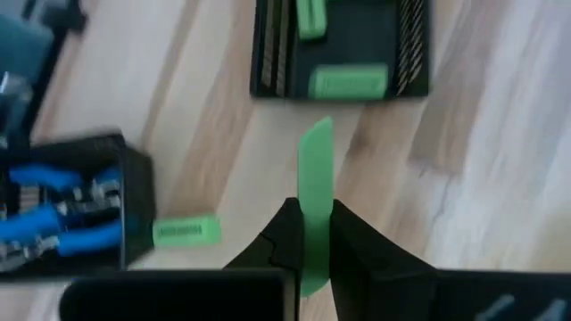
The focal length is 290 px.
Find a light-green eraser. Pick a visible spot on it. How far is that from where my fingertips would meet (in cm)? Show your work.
Where the fingertips would meet: pixel (313, 210), depth ≈ 10.9 cm
Light-green eraser: pixel (189, 231), depth ≈ 23.9 cm
Ahead = object depth - fingertip depth = 23.9 - 10.9 = 13.0 cm
Right of the fingertips ≈ -9.0 cm
Down from the fingertips ≈ 4.0 cm
Total distance = sqrt(ahead^2 + right^2 + down^2) = sqrt(13.0^2 + (-9.0)^2 + 4.0^2) = 16.3 cm
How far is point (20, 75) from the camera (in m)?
0.30
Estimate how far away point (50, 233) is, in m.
0.23
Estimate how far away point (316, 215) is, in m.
0.09
